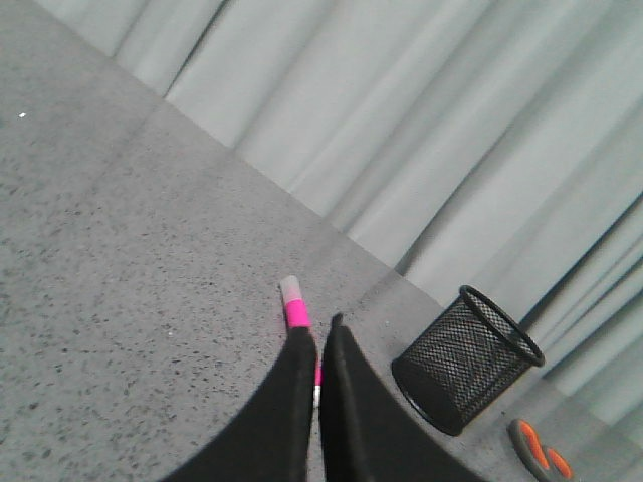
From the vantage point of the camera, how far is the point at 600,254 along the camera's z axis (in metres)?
0.77

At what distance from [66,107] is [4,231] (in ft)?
0.66

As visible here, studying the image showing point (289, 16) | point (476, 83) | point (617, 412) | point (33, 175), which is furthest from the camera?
point (617, 412)

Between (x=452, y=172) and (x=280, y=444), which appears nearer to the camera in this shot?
(x=280, y=444)

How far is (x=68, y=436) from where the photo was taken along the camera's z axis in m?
0.19

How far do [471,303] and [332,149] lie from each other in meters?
0.32

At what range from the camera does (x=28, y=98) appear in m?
0.39

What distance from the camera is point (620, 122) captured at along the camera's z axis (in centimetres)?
66.1

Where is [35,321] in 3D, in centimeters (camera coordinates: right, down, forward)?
(-12.8, 4.5, 22.4)

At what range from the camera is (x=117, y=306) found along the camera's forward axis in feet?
0.88

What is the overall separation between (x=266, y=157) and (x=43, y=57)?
0.29 metres

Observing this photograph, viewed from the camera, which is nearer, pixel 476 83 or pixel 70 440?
pixel 70 440

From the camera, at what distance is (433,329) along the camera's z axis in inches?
17.14

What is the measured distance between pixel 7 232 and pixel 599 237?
78.4cm

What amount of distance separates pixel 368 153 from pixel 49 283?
0.47 m

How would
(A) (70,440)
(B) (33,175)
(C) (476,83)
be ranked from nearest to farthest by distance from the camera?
(A) (70,440) < (B) (33,175) < (C) (476,83)

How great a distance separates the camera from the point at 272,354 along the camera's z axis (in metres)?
0.33

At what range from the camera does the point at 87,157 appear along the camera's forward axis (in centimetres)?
37.7

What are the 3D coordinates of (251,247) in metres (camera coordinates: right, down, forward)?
(-0.064, 0.024, 0.451)

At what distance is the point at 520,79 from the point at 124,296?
563 mm

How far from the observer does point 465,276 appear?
740mm

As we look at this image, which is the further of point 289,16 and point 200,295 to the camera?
point 289,16

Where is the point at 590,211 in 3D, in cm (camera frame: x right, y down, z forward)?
(40.6, -1.4, 75.7)
